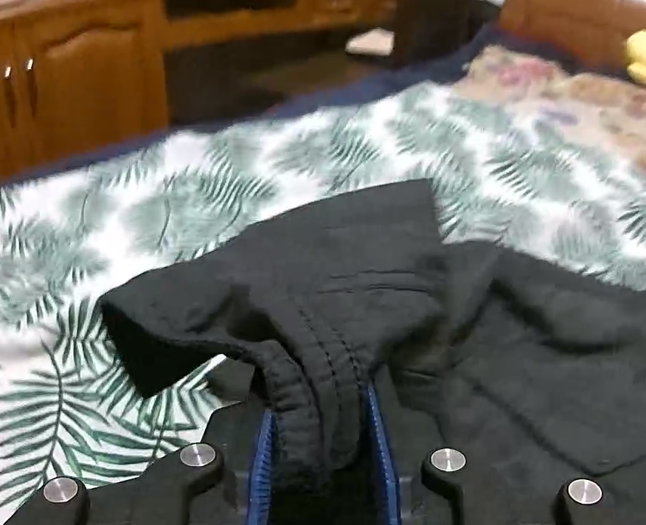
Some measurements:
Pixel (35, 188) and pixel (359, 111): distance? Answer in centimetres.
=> 53.1 cm
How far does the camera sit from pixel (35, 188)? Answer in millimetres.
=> 457 mm
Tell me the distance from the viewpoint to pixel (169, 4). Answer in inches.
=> 39.1 in
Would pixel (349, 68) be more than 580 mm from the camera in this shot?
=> yes
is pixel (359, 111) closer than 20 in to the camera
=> no
